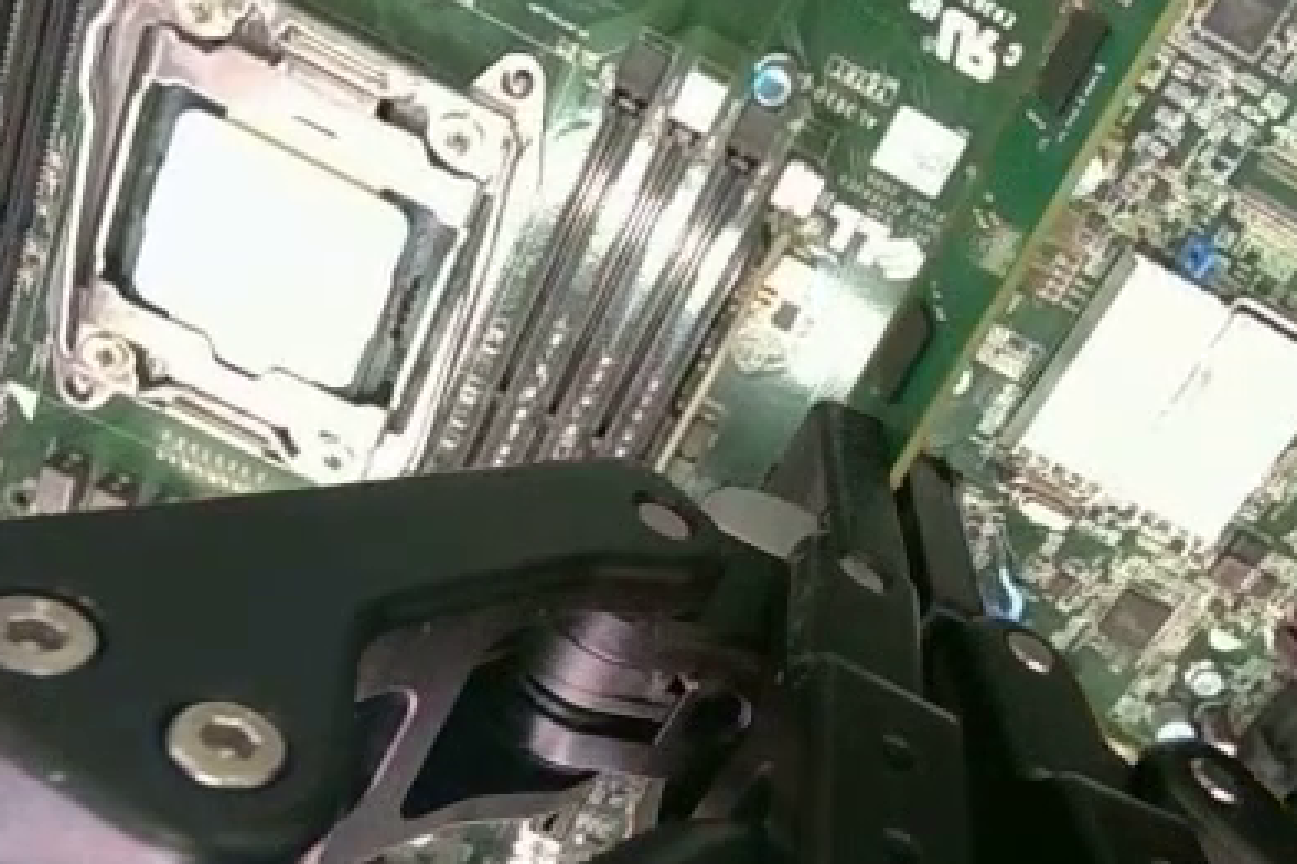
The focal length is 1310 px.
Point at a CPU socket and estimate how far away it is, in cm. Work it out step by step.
Pixel: (296, 206)
Endpoints: (84, 126), (499, 273)
Size in pixels = √((499 - 84)² + (273 - 126)²) = 440 px
True size ≈ 7.7 cm
Distance = focal length × true size / size in pixels = 1310 × 7.7 / 440 = 22.9 cm
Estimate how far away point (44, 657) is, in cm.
7.0
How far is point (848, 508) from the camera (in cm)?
13.8
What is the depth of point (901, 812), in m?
0.09
